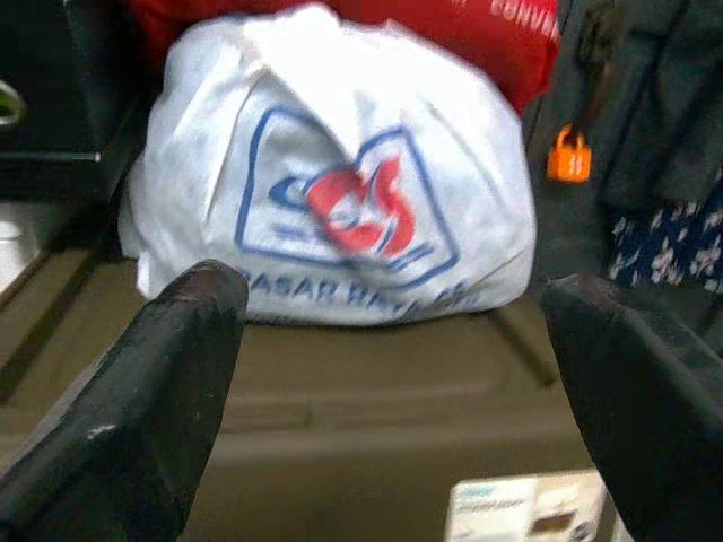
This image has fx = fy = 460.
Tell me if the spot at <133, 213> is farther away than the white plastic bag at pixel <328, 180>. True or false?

true

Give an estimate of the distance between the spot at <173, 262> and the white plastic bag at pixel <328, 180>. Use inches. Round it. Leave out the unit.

5

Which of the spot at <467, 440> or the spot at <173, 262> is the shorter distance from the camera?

spot at <467, 440>

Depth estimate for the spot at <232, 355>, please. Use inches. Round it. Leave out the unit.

3

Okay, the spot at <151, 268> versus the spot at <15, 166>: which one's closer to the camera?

spot at <15, 166>

